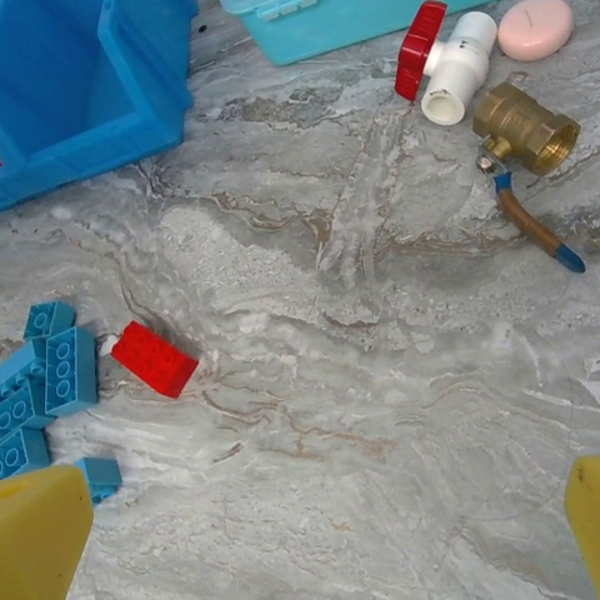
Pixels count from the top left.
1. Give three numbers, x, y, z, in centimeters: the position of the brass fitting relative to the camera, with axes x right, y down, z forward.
(11.9, -10.6, 29.9)
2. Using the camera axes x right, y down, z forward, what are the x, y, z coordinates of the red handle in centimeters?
(7.0, -18.7, 33.2)
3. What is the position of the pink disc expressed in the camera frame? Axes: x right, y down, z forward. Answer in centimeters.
(14.8, -18.9, 33.5)
